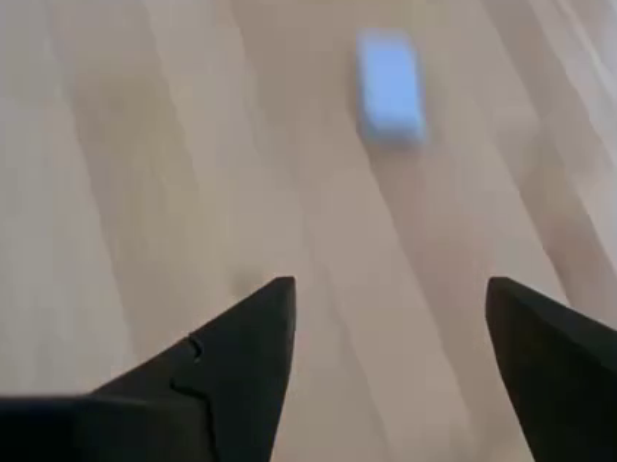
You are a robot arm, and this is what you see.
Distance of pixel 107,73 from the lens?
245 millimeters
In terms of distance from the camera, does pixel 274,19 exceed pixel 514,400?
Yes
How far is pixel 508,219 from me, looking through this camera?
281 millimeters
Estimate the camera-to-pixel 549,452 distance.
77 millimeters
